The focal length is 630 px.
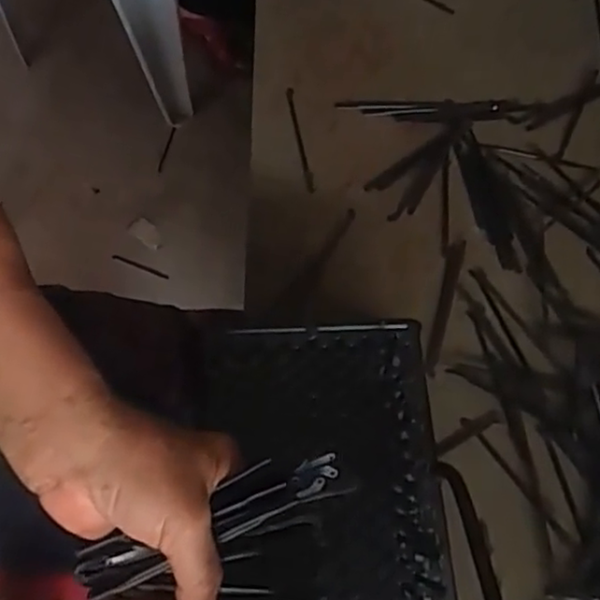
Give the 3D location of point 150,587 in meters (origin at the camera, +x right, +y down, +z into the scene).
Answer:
(-0.074, 0.138, 0.336)

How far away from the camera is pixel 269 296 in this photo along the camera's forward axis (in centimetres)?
52.2

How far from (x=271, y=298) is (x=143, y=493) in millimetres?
242

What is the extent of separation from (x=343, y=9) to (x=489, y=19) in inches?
5.87

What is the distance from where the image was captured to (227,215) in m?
1.061

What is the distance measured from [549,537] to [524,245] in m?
0.217

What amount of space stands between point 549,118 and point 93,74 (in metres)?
0.888

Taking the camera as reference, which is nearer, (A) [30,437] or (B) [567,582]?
(A) [30,437]

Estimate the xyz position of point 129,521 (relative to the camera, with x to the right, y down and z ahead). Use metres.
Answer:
(-0.079, 0.098, 0.307)

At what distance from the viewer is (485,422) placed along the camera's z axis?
489mm

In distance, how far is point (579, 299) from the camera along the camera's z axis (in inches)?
20.55

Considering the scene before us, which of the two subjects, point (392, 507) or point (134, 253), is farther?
point (134, 253)

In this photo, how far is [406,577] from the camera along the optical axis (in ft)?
1.248

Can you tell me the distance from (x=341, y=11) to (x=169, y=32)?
450 mm

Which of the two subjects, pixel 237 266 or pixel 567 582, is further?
pixel 237 266

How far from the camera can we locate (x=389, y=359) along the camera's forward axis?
1.380 ft

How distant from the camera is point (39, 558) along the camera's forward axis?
13.83 inches

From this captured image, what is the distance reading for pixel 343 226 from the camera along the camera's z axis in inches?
21.24

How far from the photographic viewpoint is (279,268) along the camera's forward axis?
52.6cm

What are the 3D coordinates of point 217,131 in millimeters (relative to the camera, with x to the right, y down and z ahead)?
(-154, -315, 1129)

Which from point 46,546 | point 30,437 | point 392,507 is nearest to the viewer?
point 30,437

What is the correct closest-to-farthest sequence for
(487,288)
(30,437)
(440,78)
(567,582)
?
(30,437), (567,582), (487,288), (440,78)

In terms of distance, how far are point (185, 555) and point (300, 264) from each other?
26.9 cm
